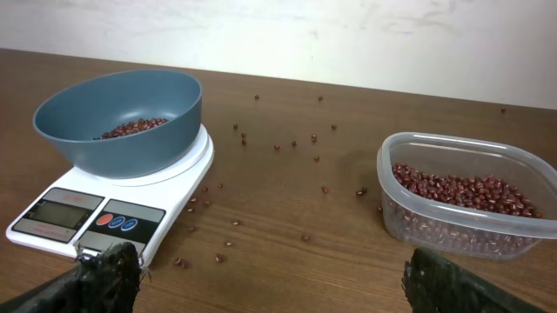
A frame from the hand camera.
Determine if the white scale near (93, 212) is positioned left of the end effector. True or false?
True
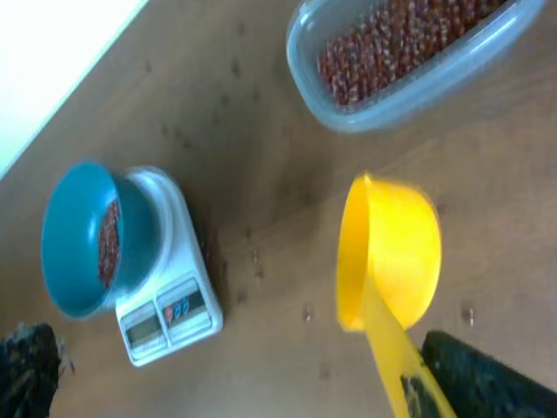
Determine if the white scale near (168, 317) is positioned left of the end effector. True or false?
True
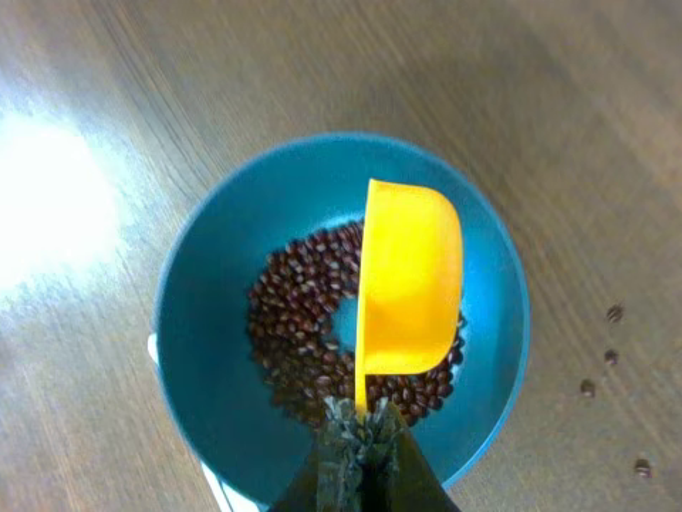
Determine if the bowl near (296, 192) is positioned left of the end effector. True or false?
True
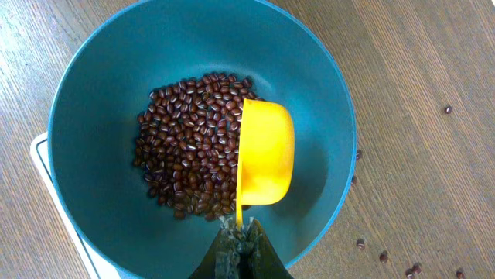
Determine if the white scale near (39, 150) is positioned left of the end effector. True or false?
True
